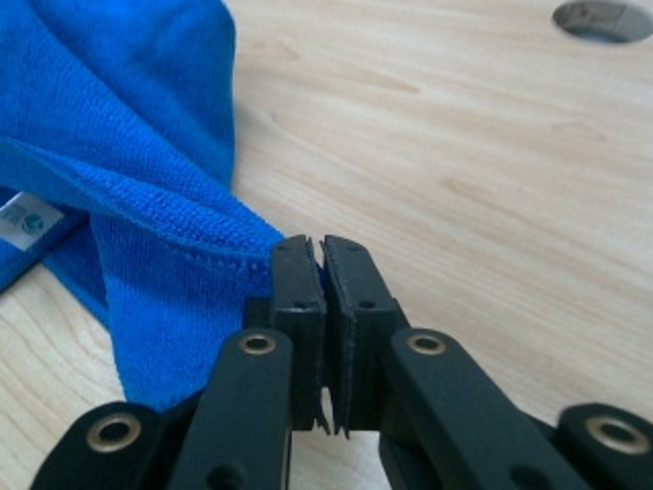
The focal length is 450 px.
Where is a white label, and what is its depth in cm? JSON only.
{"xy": [27, 217], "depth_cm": 17.2}
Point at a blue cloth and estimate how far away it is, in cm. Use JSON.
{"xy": [68, 107], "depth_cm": 15.6}
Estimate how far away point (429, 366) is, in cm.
6.4
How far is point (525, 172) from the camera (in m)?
0.186
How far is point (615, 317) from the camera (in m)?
0.145
